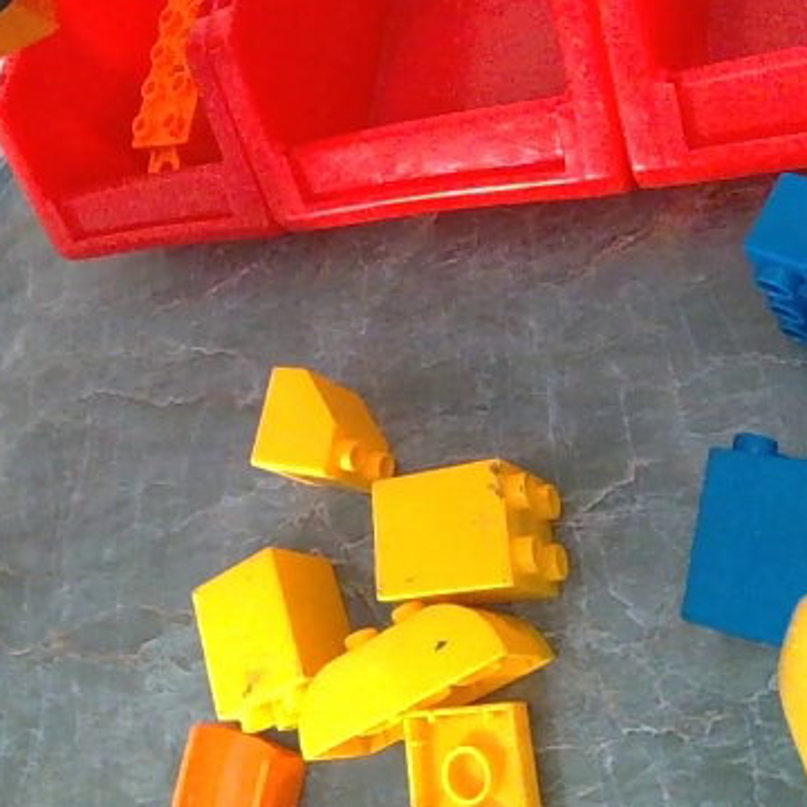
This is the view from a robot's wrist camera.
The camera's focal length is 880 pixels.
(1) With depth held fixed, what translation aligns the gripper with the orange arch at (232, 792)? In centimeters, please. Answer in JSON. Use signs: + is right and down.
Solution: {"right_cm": -3.2, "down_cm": 16.3}
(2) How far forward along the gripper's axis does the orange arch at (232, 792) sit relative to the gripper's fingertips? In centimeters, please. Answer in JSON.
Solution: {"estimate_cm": 9.7}
